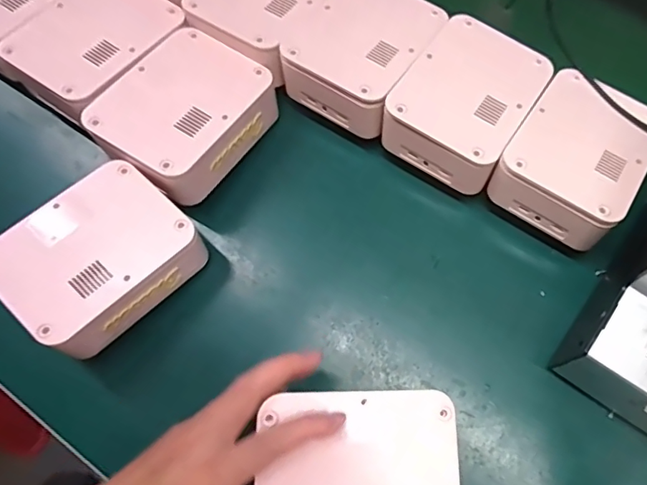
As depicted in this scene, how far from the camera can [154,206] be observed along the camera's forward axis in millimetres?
394

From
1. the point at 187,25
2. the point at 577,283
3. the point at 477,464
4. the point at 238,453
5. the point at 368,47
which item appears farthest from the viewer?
the point at 187,25

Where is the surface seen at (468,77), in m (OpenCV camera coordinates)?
(0.117, -0.131, 0.391)

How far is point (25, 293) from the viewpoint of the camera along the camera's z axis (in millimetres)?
369

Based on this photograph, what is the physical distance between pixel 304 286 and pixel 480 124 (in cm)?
18.8

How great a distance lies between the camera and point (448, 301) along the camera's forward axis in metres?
0.384

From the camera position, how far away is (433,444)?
11.86 inches

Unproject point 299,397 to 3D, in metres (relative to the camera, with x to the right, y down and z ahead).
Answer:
(-0.014, 0.100, 0.314)

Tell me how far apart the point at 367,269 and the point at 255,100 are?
0.164m

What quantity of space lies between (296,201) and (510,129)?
18.4 cm

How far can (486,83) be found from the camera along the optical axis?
387mm

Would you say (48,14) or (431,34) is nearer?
(431,34)

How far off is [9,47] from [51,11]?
4.8 centimetres

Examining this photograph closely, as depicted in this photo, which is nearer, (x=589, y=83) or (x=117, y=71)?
(x=589, y=83)

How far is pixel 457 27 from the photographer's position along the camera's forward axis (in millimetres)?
415

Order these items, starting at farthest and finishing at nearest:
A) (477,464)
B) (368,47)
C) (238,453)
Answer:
1. (368,47)
2. (477,464)
3. (238,453)

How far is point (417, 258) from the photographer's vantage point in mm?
400

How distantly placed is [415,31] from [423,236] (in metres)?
0.171

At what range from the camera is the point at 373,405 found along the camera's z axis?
1.017ft

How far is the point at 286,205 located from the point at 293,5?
168mm

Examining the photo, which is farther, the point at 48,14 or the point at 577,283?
the point at 48,14

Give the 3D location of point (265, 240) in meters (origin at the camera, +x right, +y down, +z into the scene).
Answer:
(-0.046, 0.000, 0.427)

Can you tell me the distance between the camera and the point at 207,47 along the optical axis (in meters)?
0.443
